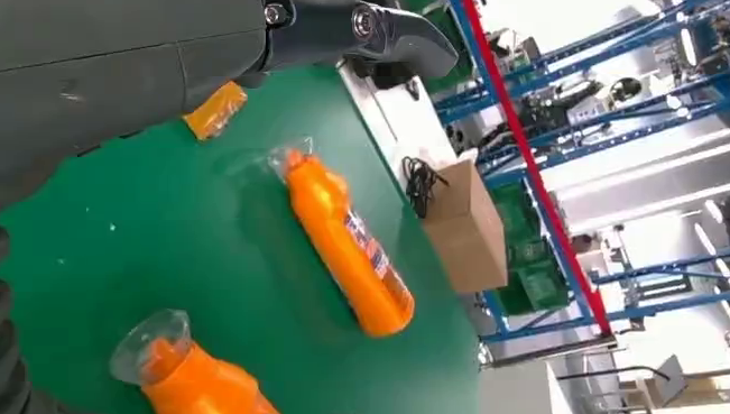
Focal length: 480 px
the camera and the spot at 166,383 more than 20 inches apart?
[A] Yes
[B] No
[B]
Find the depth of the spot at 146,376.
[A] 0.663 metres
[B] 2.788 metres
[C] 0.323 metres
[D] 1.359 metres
[C]
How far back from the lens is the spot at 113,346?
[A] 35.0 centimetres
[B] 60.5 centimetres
[A]
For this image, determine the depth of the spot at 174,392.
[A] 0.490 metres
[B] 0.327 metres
[B]
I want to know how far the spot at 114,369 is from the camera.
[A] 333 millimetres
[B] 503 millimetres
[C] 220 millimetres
[A]
